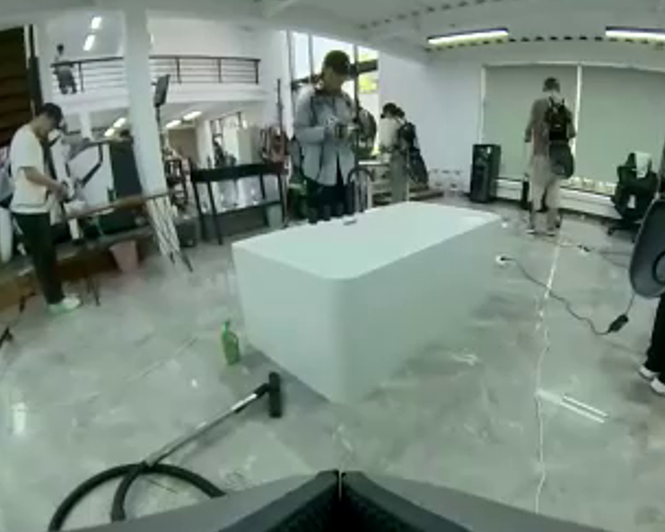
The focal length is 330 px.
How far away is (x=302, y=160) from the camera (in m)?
2.201

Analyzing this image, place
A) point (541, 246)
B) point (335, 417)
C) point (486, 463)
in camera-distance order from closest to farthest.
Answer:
1. point (486, 463)
2. point (335, 417)
3. point (541, 246)

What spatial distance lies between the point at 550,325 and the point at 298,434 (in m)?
1.649

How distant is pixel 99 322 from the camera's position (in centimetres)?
212.0

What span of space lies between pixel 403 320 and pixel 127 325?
1.860m

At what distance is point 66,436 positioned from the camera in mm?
1116

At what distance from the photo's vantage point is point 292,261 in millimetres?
1290

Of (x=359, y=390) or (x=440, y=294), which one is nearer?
(x=359, y=390)

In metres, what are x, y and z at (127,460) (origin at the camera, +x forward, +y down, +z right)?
(1.032, 0.734, -0.807)

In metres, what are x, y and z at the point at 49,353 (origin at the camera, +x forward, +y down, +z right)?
(1.741, 0.519, -1.872)

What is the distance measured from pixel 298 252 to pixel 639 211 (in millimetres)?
4754

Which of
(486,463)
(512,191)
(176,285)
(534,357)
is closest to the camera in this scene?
(486,463)

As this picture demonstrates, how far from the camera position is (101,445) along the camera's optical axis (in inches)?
43.10

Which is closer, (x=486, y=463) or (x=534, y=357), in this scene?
(x=486, y=463)

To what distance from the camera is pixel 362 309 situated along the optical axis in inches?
47.25

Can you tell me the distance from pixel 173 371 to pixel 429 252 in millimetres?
1412

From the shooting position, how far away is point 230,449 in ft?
3.609

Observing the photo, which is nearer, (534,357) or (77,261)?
(534,357)

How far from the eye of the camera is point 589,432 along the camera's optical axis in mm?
1024

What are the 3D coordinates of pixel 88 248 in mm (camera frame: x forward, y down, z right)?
(3043, -243, -2547)

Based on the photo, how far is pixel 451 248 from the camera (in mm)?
1570

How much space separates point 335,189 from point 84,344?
195.7 cm

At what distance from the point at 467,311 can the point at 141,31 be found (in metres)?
4.089
